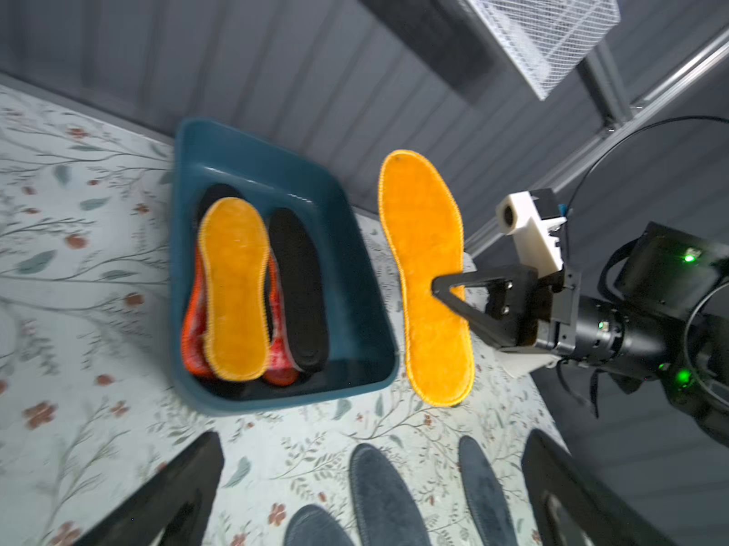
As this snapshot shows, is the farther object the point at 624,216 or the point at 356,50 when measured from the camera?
the point at 624,216

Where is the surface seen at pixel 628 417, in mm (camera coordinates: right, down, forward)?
(529, 271, 600)

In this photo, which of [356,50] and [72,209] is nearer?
[72,209]

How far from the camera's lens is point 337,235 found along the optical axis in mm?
491

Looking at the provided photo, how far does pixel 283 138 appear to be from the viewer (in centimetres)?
50.9

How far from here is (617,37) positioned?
1.693 feet

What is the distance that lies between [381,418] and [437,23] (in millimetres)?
520

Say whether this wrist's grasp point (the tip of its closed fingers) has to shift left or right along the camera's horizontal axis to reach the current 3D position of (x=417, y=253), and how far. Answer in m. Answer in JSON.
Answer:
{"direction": "right", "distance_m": 0.047}

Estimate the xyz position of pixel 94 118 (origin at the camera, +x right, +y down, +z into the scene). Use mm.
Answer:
(-326, -175, 377)

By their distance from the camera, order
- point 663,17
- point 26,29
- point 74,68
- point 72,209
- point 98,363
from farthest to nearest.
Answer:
point 663,17, point 74,68, point 26,29, point 72,209, point 98,363

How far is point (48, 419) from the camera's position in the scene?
225mm

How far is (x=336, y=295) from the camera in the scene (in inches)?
17.89

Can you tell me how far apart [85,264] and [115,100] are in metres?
0.25

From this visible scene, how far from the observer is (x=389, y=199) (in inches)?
11.77

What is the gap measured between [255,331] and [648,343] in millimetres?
347

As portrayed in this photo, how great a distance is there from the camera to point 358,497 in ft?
1.05

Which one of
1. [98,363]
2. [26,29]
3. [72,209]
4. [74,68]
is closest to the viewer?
[98,363]

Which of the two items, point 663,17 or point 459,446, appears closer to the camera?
point 459,446

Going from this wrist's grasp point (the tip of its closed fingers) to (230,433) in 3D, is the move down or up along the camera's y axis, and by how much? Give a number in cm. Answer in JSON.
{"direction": "down", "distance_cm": 9.0}

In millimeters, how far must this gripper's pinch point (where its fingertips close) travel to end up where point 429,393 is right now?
173

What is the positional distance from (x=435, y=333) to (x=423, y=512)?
239 mm

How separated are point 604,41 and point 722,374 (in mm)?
532

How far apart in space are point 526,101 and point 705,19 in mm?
325

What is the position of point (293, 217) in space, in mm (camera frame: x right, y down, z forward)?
(-106, -78, 458)

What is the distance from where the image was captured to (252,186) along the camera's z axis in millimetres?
471

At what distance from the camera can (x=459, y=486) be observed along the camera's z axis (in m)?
0.42

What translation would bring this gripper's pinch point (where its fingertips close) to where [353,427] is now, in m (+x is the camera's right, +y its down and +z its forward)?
(-0.015, 0.123, 0.273)
